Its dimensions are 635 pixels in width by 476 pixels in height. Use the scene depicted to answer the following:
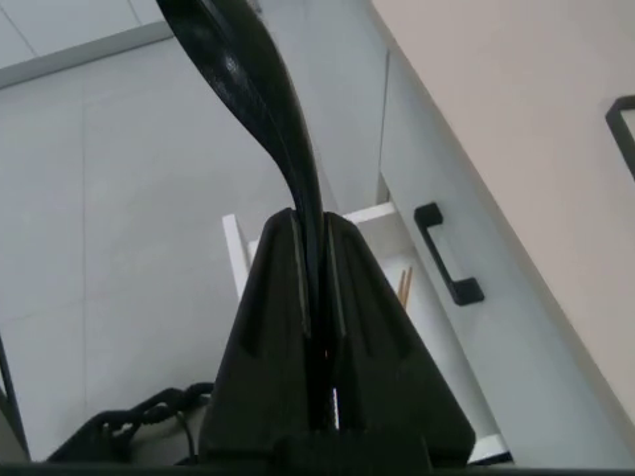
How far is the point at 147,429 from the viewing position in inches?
29.82

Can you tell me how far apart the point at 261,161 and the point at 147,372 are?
0.644m

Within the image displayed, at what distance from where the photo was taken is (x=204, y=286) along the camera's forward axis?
1.096 meters

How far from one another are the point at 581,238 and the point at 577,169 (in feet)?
0.142

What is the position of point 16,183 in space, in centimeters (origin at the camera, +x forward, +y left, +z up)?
(134.3, 100.7, 18.5)

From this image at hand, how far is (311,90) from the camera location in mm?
837

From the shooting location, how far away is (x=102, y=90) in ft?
4.818

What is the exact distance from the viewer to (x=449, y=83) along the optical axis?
28.4 centimetres

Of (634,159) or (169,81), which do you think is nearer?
(634,159)

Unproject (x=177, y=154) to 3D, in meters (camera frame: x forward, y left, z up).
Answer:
(1.293, 0.432, 0.260)

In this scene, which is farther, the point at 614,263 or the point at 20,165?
the point at 20,165

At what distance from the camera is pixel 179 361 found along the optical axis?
1.020 m

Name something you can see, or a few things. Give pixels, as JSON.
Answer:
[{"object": "spoon", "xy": [248, 94]}]

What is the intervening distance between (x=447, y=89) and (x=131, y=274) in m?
1.063

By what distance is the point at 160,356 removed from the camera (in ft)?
3.381

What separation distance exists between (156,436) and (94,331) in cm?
45.8

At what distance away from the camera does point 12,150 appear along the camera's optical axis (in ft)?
4.634

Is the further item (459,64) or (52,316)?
(52,316)
